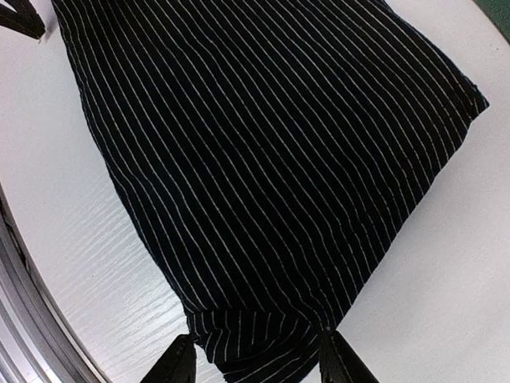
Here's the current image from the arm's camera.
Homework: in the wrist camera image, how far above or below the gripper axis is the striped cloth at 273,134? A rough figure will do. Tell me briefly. It's 6 cm up.
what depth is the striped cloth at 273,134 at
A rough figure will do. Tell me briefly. Around 13 cm.
